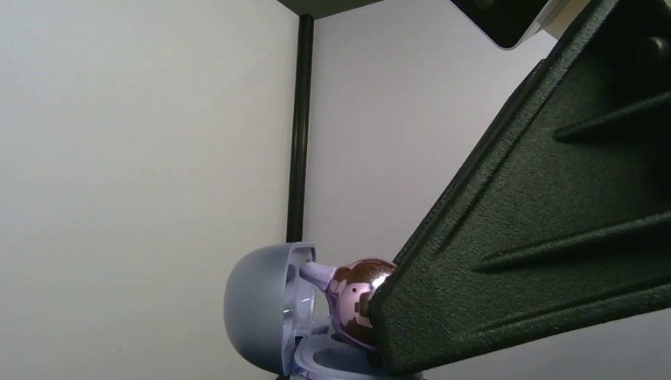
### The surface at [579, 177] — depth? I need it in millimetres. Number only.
72

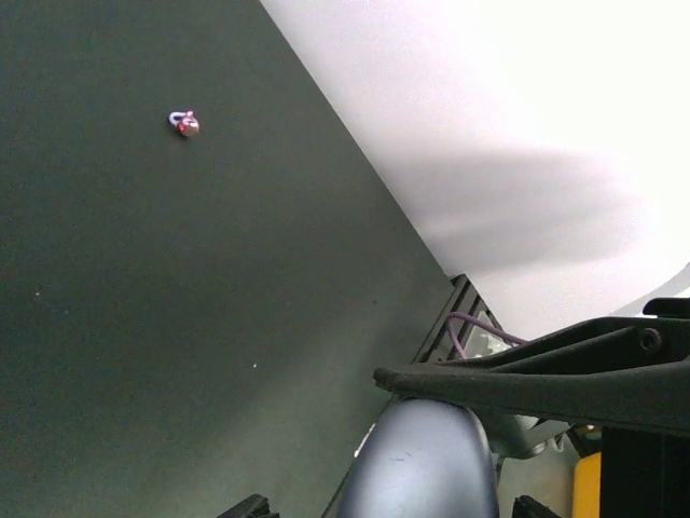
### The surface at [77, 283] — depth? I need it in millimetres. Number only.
316

